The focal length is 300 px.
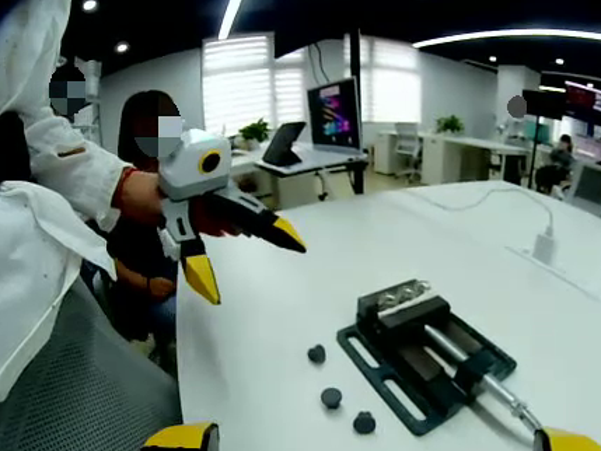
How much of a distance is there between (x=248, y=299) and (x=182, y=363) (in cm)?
13.6

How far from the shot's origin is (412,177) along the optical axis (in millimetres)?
4150

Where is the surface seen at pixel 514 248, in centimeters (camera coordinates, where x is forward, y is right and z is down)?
(45.8, 40.1, 2.7)

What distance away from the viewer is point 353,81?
30.86 inches

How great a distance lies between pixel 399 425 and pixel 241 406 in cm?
14.4

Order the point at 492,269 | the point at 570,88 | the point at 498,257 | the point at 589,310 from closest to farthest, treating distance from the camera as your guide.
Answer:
the point at 589,310 → the point at 492,269 → the point at 498,257 → the point at 570,88

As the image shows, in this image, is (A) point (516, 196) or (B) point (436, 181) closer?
(A) point (516, 196)

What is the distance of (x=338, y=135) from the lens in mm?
934

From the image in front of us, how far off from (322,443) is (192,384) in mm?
154

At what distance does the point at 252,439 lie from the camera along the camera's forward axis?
0.655 feet

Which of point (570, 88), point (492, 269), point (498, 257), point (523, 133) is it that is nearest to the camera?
point (492, 269)

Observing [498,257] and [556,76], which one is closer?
[498,257]

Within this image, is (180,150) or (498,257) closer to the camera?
(180,150)

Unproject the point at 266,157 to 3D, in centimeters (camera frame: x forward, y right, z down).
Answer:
(98.9, -11.9, -23.1)

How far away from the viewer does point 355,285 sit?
0.41 metres

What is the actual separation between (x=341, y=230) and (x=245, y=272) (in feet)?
0.73

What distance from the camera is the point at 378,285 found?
1.303 ft

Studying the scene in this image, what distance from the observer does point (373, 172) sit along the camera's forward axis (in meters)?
4.84

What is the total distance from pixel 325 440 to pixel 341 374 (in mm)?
75

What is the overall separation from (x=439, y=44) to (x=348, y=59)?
1.72 m

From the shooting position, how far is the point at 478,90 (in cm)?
495.7

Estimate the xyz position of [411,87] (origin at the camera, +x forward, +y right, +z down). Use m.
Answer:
(4.697, 1.791, -2.578)

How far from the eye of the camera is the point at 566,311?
0.885ft
